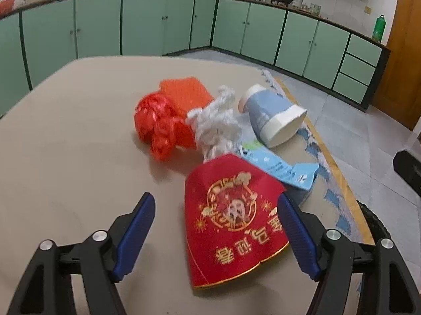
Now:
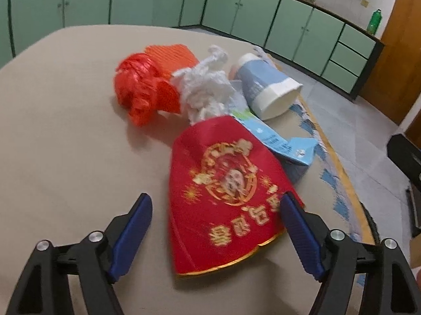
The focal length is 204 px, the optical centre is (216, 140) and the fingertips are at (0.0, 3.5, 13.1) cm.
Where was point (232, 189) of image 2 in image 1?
[233, 217]
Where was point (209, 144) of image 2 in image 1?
[213, 182]
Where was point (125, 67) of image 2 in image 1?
[144, 106]
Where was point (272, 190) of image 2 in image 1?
[273, 213]
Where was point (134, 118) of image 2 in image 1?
[155, 154]
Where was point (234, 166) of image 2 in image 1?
[236, 197]
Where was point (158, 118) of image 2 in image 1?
[177, 152]
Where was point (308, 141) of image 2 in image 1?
[309, 166]
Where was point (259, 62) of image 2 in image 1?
[265, 93]
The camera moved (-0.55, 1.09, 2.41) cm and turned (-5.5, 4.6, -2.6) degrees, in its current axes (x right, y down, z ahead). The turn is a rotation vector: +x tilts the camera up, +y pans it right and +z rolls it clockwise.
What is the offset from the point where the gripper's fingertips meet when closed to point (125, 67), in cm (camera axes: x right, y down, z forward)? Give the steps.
Match in image 1: (144, 106)
Lens distortion: too large to triangulate
Depth ≈ 17.5 cm
Right of the camera ≈ -8.8 cm
Down from the camera ≈ -7.1 cm
From the fingertips = (right, down, depth) - fingertips = (-8.8, -7.1, 17.5) - (0.0, 3.5, 13.1) = (-8.8, -10.6, 4.4) cm
If I closed now, would that point be between the fingertips? no
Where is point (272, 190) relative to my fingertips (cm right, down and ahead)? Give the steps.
Match in image 1: (273, 213)
Lens distortion: too large to triangulate
Depth ≈ 11.4 cm
Right of the camera ≈ 3.3 cm
Down from the camera ≈ 3.0 cm
From the fingertips = (right, down, depth) - fingertips = (3.3, 3.0, 11.4) - (0.0, 3.5, 13.1) = (3.3, -0.5, -1.7) cm
If I closed now, would that point be between the fingertips? maybe
